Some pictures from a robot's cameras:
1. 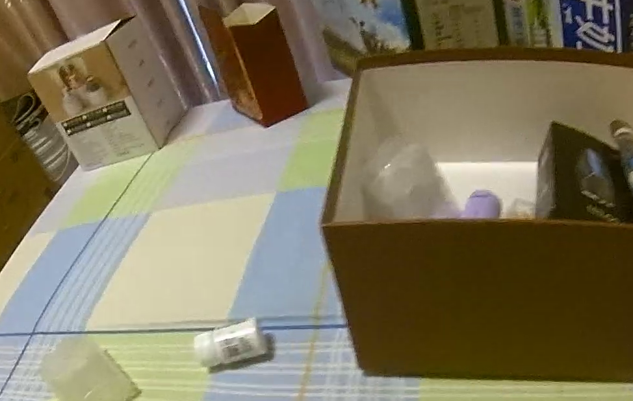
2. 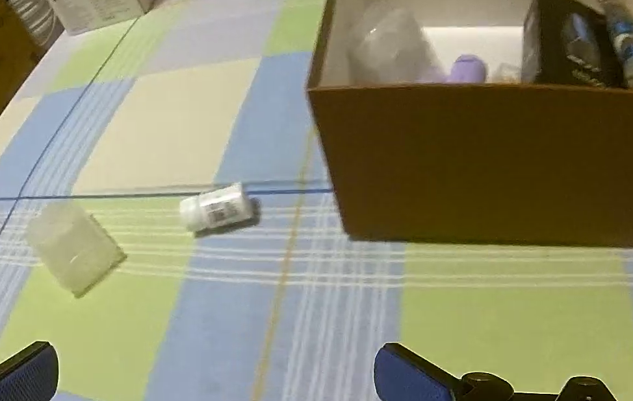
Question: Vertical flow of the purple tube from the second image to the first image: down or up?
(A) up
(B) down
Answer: B

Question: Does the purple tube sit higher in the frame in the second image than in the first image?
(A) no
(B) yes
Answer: B

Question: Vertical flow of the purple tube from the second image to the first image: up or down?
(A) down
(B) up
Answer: A

